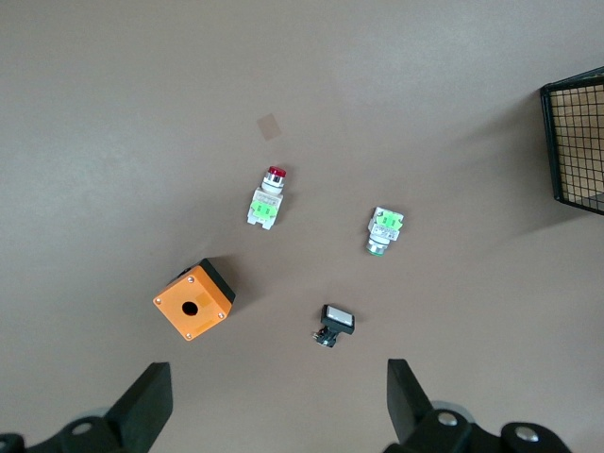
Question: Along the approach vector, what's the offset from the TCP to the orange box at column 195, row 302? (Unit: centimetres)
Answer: 31.8 centimetres

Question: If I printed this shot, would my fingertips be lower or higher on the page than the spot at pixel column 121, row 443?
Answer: higher

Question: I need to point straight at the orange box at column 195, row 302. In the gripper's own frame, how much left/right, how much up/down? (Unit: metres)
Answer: 0.136 metres left, then 0.062 metres down

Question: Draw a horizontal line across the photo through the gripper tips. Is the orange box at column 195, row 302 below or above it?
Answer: above

